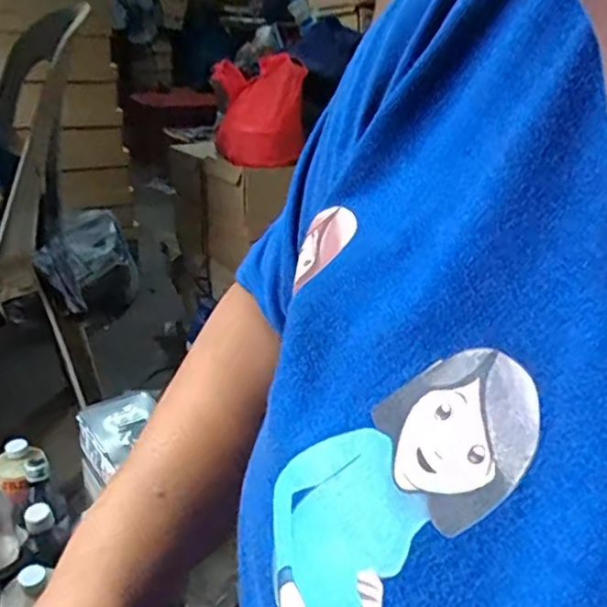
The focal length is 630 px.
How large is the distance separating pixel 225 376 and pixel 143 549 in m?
0.095

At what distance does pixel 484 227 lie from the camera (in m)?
0.183

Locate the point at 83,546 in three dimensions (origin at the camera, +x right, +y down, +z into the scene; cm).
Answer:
(-9.9, 10.9, 28.5)

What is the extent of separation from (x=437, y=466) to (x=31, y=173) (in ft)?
2.898

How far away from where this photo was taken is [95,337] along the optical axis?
154.8 cm

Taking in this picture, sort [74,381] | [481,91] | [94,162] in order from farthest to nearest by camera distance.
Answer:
[94,162] → [74,381] → [481,91]

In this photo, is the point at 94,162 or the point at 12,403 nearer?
the point at 12,403

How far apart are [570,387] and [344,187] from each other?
4.48 inches

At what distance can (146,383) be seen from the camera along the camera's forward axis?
142.4cm

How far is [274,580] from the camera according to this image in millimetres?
174

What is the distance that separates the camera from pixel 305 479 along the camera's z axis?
0.585 feet

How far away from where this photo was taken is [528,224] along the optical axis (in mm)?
172

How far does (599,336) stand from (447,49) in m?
0.106

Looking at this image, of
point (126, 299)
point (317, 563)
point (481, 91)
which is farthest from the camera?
point (126, 299)

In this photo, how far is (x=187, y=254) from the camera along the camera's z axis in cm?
154.6

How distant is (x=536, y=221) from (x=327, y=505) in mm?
95

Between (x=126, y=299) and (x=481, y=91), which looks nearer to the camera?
(x=481, y=91)

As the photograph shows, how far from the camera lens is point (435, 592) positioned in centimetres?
14.6

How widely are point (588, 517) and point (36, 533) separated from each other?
788 mm

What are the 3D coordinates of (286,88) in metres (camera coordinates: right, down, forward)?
(-0.029, -0.372, 1.098)

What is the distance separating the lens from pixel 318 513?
17.1 cm

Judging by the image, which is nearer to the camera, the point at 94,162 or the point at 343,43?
the point at 343,43

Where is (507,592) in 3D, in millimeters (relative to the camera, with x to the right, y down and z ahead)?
(45, 63, 139)
